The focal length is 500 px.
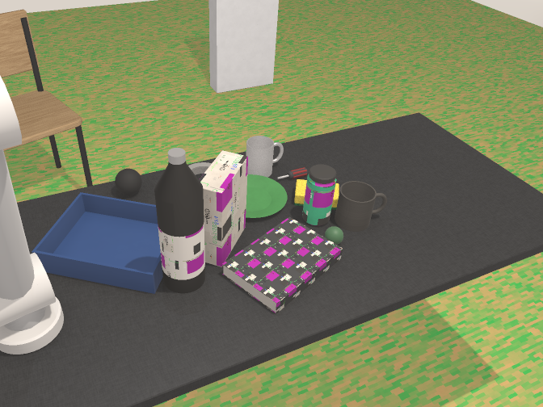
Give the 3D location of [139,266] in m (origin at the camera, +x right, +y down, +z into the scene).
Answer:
(-0.284, 0.134, 1.054)

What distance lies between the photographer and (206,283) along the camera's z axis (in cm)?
103.1

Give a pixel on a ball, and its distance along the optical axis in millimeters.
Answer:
(334,234), 1125 millimeters

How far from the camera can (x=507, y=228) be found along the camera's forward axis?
48.88 inches

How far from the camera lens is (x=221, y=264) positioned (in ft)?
3.50

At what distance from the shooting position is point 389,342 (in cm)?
194.1

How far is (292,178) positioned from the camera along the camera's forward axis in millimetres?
1349

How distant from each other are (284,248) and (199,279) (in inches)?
7.81

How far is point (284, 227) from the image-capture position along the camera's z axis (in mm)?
1142

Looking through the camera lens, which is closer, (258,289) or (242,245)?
(258,289)

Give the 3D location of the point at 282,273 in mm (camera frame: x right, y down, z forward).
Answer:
(22, 144, 1027)

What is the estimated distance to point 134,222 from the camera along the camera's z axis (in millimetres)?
1164

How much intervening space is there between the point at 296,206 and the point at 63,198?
585 millimetres

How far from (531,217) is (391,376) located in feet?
2.73

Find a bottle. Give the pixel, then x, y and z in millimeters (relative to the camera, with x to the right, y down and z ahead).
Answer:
(181, 224), at (-164, 39, 894)

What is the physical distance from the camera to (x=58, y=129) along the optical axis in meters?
2.17

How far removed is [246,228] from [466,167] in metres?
0.69

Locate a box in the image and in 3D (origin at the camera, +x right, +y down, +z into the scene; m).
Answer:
[224,205], at (-0.094, 0.004, 0.980)

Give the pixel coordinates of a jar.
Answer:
[319,195]

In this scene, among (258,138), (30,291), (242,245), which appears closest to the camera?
(30,291)

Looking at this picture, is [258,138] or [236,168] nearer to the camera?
[236,168]
